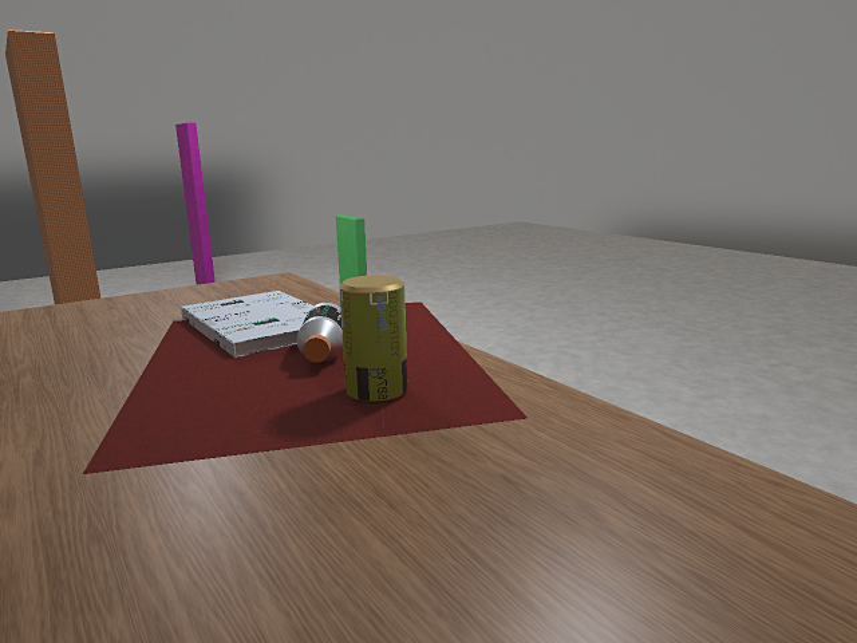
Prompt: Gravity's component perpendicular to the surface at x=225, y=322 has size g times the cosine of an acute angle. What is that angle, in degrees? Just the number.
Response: 0

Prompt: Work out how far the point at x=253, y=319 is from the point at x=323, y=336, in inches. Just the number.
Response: 7.9

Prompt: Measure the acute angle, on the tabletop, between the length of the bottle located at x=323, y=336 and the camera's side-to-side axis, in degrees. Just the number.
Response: 87

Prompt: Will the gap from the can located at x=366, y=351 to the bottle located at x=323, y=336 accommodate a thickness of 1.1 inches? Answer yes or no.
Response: Yes

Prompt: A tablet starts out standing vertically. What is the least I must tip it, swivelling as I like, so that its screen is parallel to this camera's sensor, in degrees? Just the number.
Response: 16

